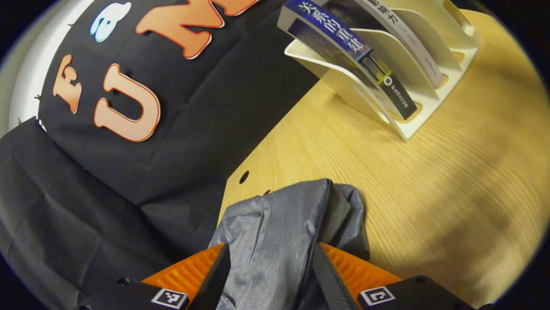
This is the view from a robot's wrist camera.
### How far back from the lens is the table seen at [426, 198] in inches? Return JSON.
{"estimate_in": 6}

### How far does the spot at [222, 66] lie from the point of view of this shot in inches? Return JSON.
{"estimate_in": 23}

### Where along the depth axis is the spot at [179, 229], counting from the camera in inches? Return JSON.
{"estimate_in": 36}

### whats closer to the camera the spot at [165, 147] or the spot at [383, 231]
Return JSON.
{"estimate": "spot at [383, 231]"}

